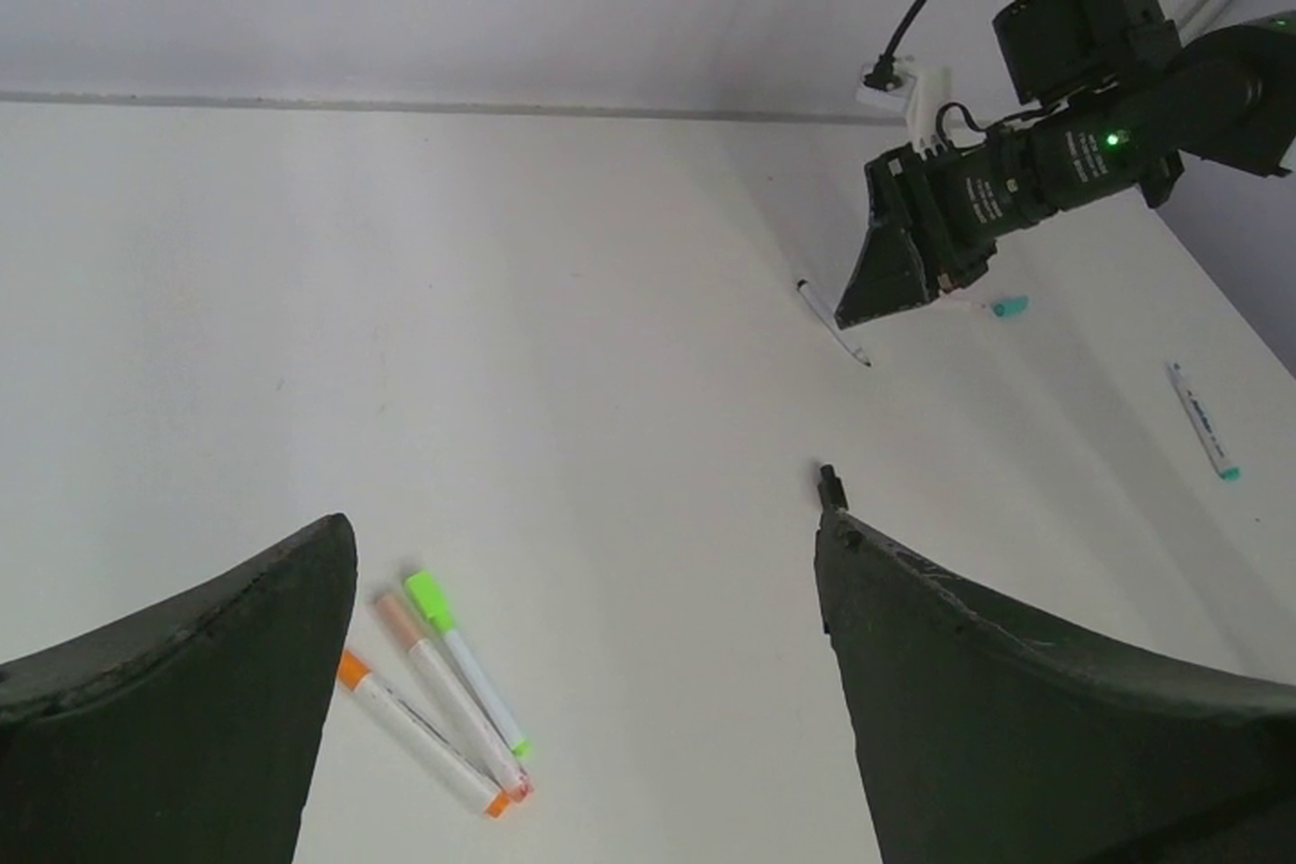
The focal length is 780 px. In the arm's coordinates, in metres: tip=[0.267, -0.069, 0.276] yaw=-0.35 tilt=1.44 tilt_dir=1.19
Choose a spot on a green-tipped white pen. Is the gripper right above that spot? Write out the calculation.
Green-tipped white pen: pixel (423, 585)
Spot straight below the gripper: (469, 761)
Error right in the picture ≈ -0.031 m
Error up in the picture ≈ 0.084 m
Picture right, in the arm's axes = (cos(yaw), sin(yaw)) = (cos(-0.35), sin(-0.35)) = (0.939, -0.343)
Picture up, in the arm's axes = (-sin(yaw), cos(yaw)) = (0.343, 0.939)
Move = error right · picture right + error up · picture up = -0.031 · (0.939, -0.343) + 0.084 · (0.343, 0.939) = (0.000, 0.090) m
New position = tip + move = (0.267, -0.069) + (0.000, 0.090) = (0.267, 0.021) m
Distance to move = √(0.000² + 0.090²) = 0.090 m
Lined up (within 0.02 m)? 0.090 ≥ 0.02, so no
